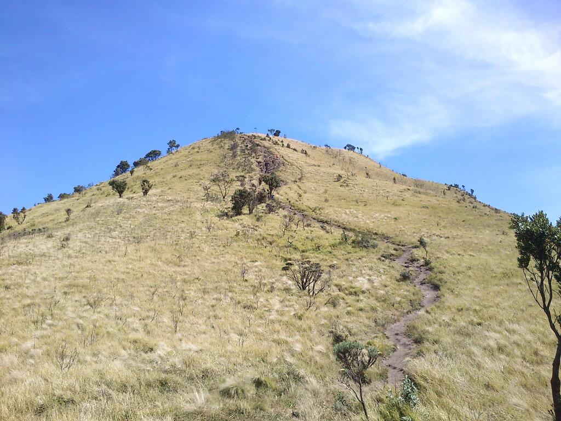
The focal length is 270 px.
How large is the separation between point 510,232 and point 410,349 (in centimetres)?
3536

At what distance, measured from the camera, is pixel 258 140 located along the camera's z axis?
75312mm

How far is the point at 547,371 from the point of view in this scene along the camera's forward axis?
26.2 ft

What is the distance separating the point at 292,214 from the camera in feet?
130

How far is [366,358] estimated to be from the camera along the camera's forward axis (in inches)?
412

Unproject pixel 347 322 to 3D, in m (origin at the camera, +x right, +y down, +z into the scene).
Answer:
(3.53, 5.89, 14.20)

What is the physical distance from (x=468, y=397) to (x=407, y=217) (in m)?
37.7

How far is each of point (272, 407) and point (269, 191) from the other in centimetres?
3862

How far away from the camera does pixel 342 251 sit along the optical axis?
27.1 meters

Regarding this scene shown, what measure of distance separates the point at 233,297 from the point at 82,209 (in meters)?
35.2

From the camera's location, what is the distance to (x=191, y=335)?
38.7 ft

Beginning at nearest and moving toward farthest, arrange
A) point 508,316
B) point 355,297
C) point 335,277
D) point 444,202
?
point 508,316, point 355,297, point 335,277, point 444,202

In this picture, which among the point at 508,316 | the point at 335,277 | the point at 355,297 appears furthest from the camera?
the point at 335,277

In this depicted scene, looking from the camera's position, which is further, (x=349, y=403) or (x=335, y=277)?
(x=335, y=277)

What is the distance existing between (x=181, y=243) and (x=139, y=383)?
1904 cm

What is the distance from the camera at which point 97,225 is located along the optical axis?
96.1 feet

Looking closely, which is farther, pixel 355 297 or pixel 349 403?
pixel 355 297

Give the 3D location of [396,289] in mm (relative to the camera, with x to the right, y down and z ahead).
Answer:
(8336, 5630, 19359)

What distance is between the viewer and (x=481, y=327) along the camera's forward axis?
12.2m

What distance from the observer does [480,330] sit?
1180 centimetres

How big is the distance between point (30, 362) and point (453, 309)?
18636 millimetres

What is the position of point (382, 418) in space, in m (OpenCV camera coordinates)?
(2.33, 4.73, 6.15)

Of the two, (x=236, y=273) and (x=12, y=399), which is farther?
(x=236, y=273)
